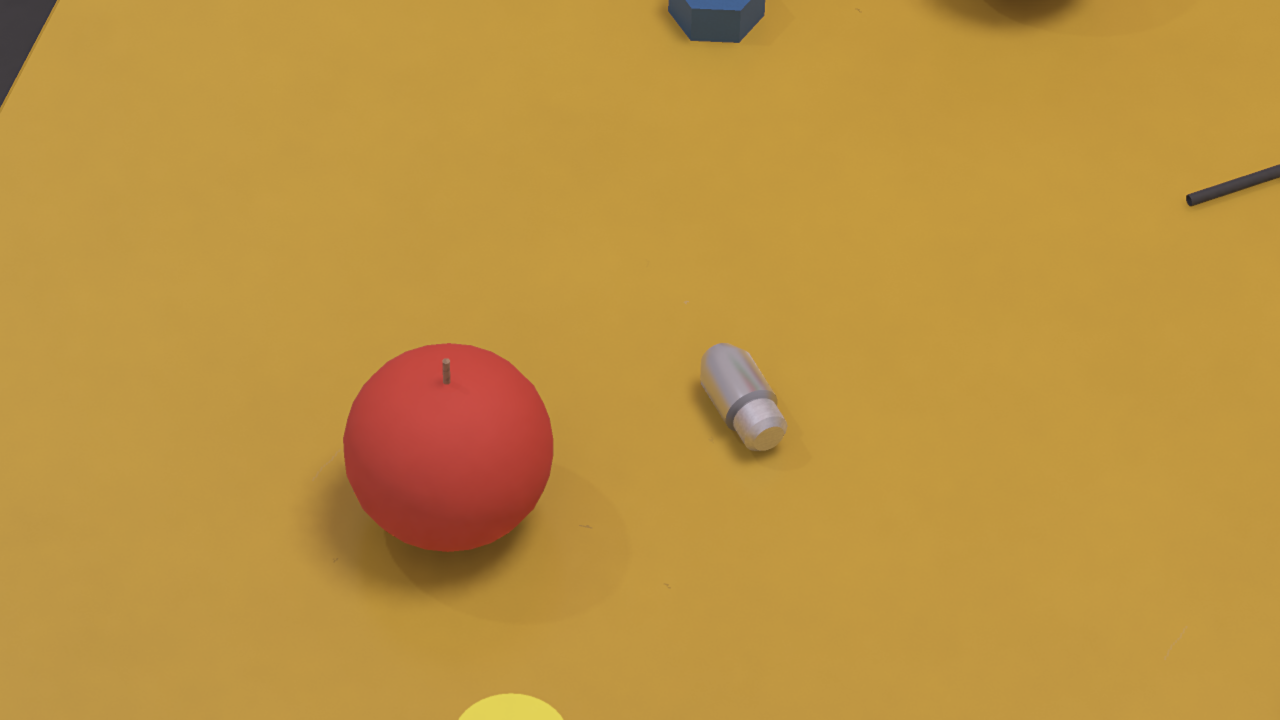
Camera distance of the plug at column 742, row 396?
Approximately 1.43 m
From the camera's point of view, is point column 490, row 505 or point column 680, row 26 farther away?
Point column 680, row 26
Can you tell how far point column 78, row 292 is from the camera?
Approximately 1.48 m
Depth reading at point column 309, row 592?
Approximately 1.39 m
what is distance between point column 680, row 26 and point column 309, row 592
Approximately 0.31 m
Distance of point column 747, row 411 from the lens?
Approximately 1.43 m
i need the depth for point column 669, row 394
Approximately 1.46 m
